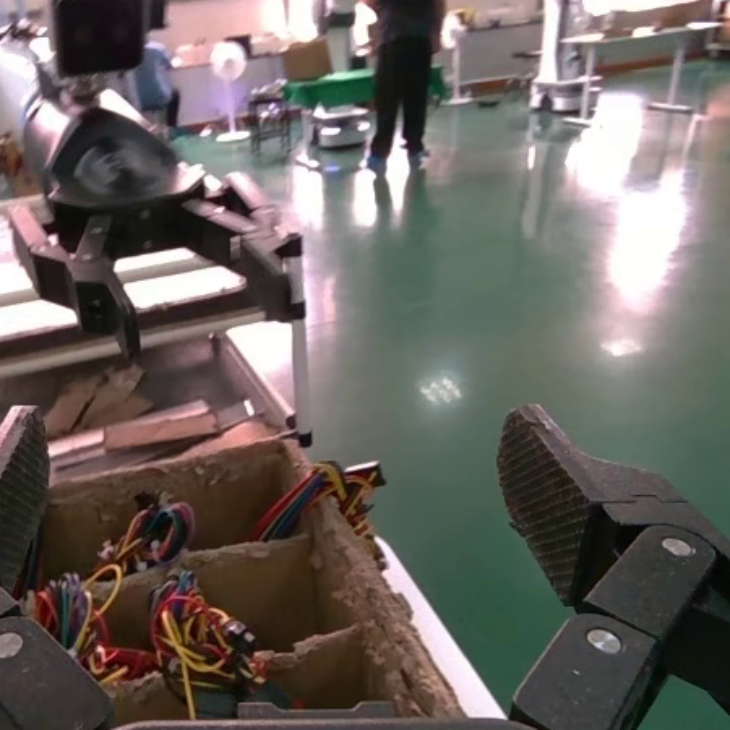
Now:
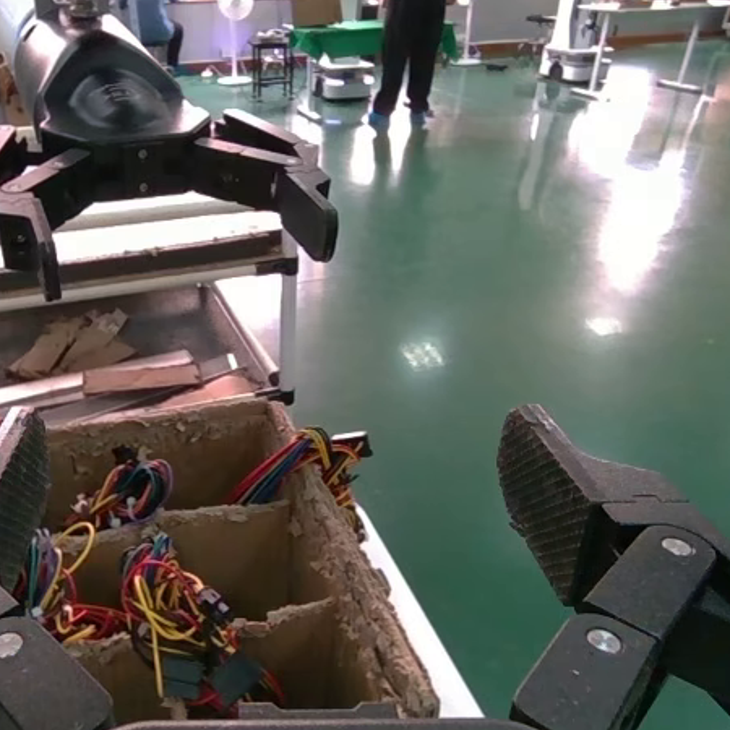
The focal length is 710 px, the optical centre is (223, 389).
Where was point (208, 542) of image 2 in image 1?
[233, 580]
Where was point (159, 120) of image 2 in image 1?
[158, 183]
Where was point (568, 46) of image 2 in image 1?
[556, 78]
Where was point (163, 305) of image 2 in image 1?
[177, 359]
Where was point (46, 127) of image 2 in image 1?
[54, 197]
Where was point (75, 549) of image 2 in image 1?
[104, 593]
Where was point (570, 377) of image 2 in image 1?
[589, 400]
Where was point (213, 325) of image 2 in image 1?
[227, 374]
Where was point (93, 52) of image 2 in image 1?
[93, 126]
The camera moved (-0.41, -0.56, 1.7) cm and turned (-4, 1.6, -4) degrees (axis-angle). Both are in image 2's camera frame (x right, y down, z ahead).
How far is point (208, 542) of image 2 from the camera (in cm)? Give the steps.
In image 1: (233, 580)
Lens distortion: small
Without the rotation = (233, 580) rotated by (4, -1.6, 4) degrees = (202, 527)
Parallax in y = 527 - 542 = -15 px
Pixels from centre = 527 - 389 = 138 px
Depth = (focal length * move down - pixels from centre * move ahead) / parallax = (710 * (-0.56) - 138 * 1.7) / (-15) = (-397.6 - 234.6) / (-15) = -632.2 / (-15) = 42.1 cm
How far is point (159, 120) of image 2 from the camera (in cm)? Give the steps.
In image 1: (158, 183)
Lens distortion: small
Without the rotation = (158, 183) rotated by (4, -1.6, 4) degrees = (153, 123)
Parallax in x = 153 - 159 = -6 px, too small to triangulate
Depth by eye: about 30.1 cm
